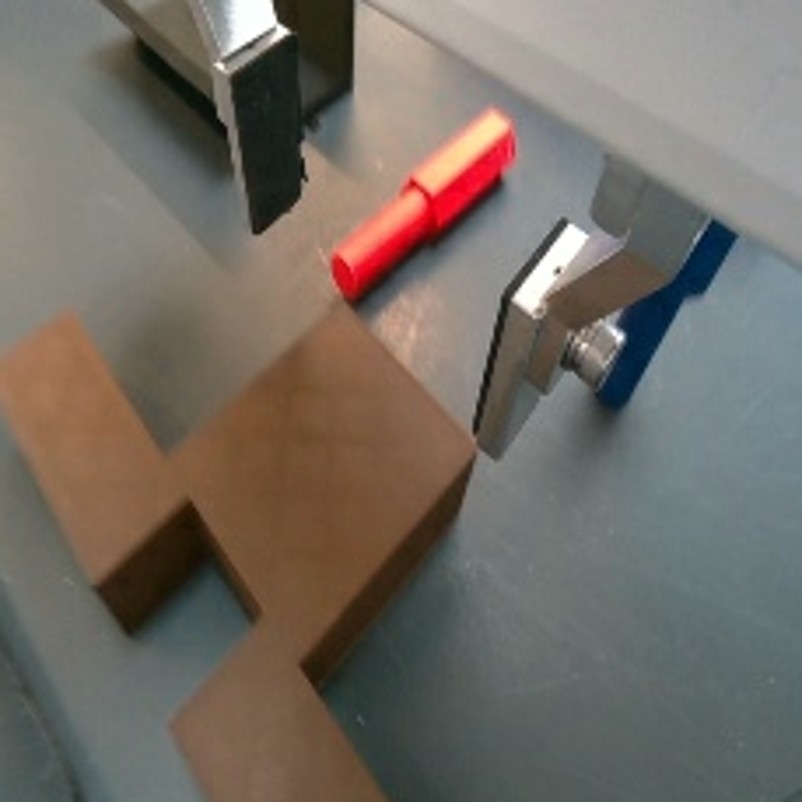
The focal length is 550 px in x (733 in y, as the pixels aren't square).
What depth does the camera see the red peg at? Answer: Estimated at 22.9 centimeters.
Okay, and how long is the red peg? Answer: About 10.0 centimeters.
